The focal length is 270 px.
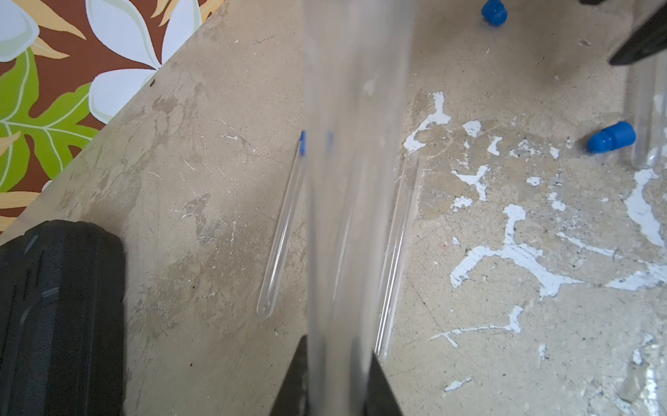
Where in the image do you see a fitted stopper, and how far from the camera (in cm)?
(303, 142), 26.9 cm

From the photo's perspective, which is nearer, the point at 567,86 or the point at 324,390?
the point at 324,390

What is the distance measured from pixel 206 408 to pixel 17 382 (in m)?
0.130

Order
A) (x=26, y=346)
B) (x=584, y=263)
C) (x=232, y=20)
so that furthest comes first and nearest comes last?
1. (x=232, y=20)
2. (x=26, y=346)
3. (x=584, y=263)

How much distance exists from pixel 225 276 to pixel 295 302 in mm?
74

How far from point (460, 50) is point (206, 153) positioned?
0.285 metres

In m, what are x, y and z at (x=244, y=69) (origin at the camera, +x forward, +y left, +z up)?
(0.343, 0.115, 0.166)

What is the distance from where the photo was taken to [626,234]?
0.172 meters

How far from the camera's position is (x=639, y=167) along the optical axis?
0.595 feet

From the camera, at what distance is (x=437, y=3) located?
28.1 cm

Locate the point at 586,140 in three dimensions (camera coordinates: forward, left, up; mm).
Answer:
(196, -184, 46)

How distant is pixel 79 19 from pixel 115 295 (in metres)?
0.329

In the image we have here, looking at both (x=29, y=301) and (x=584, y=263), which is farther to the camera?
(x=29, y=301)

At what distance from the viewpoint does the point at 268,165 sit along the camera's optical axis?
27.9 cm

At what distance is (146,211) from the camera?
1.020ft

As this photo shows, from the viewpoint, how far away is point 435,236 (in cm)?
20.7

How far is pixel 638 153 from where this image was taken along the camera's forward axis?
0.184 m

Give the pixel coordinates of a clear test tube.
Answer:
(358, 127)

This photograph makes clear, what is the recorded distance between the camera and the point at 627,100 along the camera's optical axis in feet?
0.643
